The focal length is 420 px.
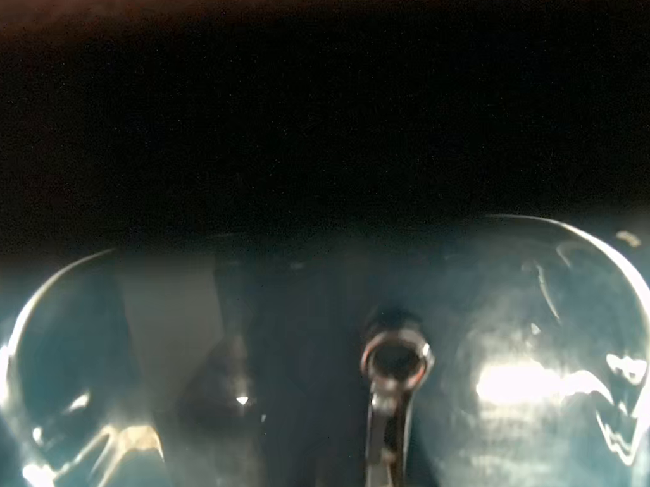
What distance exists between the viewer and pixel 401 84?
0.224ft

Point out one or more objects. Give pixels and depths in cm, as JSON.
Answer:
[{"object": "slim silver wrench", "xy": [385, 457], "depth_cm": 8.3}]

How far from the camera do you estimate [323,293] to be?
0.076 meters

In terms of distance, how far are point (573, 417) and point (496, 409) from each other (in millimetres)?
16

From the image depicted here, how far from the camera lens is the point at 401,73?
68 millimetres

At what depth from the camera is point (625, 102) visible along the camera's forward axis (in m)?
0.065

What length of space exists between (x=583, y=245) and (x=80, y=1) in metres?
0.089

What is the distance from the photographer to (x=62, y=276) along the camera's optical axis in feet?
0.268

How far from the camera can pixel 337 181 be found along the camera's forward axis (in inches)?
2.85

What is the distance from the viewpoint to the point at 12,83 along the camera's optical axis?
0.075m

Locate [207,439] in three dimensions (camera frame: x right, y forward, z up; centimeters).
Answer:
(-2.4, 8.7, -3.8)

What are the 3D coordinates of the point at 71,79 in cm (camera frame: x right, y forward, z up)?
(-4.0, 7.4, 2.4)

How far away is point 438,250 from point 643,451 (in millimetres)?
59

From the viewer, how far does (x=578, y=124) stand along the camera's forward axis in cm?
6.7

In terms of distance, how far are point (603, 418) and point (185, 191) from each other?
8.9cm
